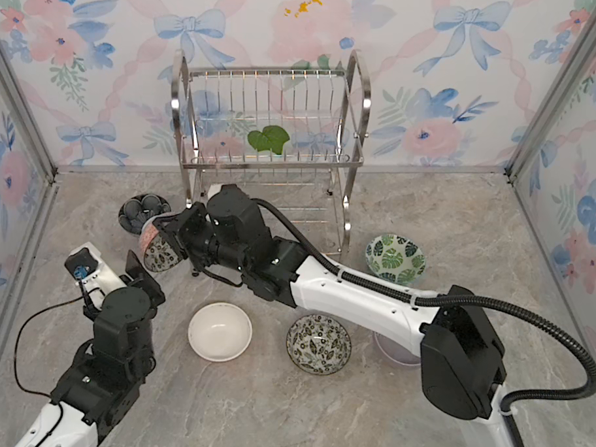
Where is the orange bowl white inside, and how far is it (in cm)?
(220, 331), 93.1 cm
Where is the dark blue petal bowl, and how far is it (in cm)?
(141, 206), 110.8 cm
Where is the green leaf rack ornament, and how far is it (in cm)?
(272, 136), 90.3 cm
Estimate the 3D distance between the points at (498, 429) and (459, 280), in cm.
49.7
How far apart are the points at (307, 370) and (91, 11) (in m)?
0.804
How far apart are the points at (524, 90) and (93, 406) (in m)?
1.076
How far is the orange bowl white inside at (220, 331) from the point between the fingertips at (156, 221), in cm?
26.2
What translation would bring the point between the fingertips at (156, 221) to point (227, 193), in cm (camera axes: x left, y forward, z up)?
-12.6, -14.7, 3.9
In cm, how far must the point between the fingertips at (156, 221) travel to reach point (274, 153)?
24.2
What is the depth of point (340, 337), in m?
0.905
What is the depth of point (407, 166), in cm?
127.3
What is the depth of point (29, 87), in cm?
108.6
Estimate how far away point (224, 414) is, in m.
0.854
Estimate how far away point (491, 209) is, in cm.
115.7
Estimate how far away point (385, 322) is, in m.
0.559
